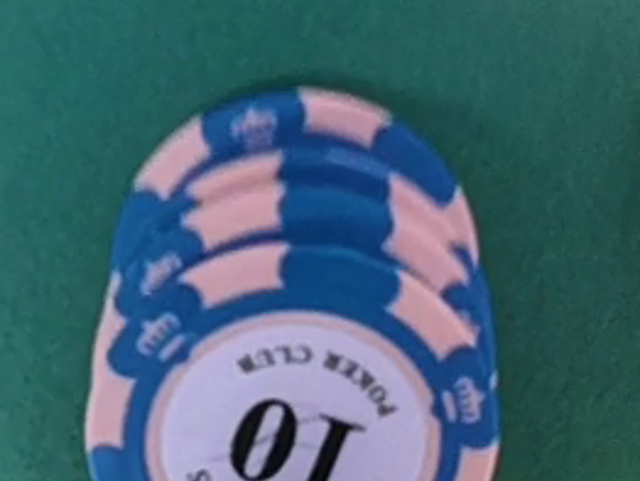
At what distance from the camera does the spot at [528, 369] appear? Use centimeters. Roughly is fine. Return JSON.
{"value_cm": 10}

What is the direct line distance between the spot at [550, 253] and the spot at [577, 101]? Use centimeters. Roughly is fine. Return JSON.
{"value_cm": 2}

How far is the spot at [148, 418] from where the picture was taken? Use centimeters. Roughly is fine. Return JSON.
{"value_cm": 8}

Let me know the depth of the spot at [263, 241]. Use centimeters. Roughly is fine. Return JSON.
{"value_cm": 7}

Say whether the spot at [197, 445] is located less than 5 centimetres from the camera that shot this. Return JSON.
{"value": false}

